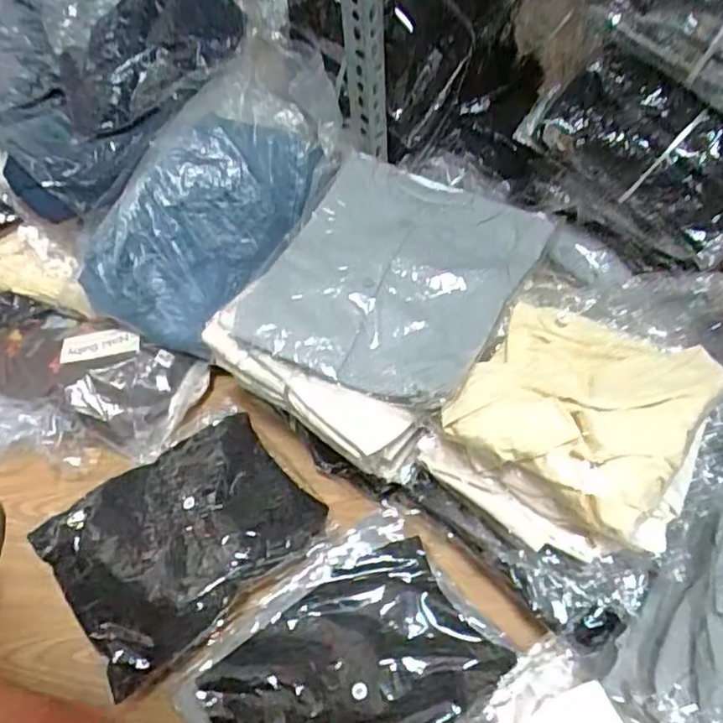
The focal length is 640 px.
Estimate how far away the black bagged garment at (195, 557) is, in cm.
62.2
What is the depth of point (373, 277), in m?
0.605
